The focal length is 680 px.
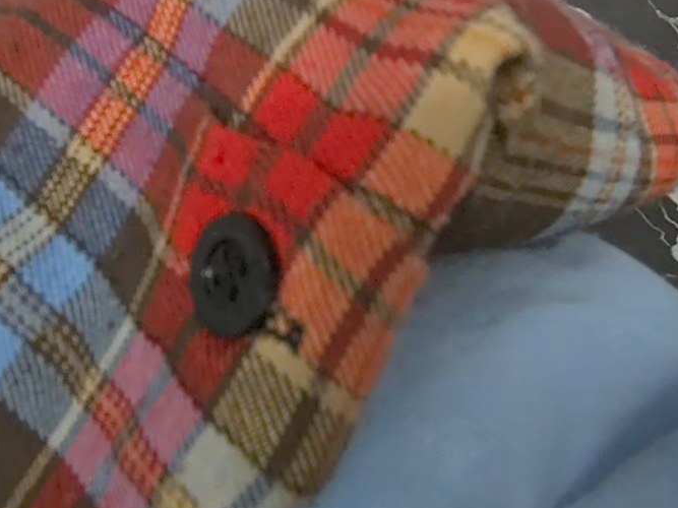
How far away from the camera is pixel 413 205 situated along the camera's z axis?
0.256 feet

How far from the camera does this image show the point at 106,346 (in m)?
0.091

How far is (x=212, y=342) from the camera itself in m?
0.084

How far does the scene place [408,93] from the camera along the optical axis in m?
0.080

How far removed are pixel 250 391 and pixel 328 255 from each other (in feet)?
0.057

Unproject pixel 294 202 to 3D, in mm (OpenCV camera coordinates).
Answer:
(-6, -6, 83)

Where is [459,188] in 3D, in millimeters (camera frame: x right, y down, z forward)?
(13, -7, 80)

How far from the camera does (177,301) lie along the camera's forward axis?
0.088m

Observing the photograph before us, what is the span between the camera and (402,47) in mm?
83

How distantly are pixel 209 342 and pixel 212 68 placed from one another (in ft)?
0.117

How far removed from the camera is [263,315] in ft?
0.264

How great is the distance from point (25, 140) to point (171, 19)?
1.10 inches

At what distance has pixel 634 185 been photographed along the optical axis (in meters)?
0.112

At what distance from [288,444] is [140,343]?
0.024 metres

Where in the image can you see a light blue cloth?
(544, 467)
